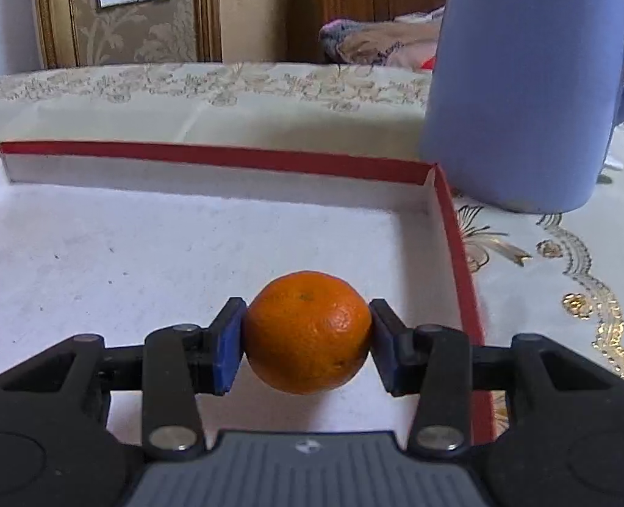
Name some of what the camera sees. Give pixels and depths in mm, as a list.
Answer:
- orange mandarin [308,338]: 115 mm
- tall lavender-blue jug [533,55]: 240 mm

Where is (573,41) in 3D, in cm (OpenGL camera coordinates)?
(16.5, 12.6, -22.6)

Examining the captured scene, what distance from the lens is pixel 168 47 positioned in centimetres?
91.0

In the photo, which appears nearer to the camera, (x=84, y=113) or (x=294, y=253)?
(x=294, y=253)

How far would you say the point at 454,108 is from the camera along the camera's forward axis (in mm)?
296

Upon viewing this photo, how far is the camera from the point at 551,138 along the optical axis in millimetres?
261

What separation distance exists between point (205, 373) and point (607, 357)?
19.5cm

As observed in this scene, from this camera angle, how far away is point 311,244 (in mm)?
252

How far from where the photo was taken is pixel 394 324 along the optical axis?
0.112m

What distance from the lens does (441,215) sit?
9.38 inches

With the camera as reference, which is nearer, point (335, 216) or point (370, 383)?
point (370, 383)

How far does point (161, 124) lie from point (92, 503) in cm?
38.9

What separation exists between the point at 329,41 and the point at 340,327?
1.022m

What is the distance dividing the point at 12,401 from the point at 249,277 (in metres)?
0.174

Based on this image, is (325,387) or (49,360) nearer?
(49,360)

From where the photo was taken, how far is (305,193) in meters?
0.276

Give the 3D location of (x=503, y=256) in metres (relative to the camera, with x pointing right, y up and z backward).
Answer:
(0.111, -0.004, -0.250)

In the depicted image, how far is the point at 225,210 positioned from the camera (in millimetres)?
273
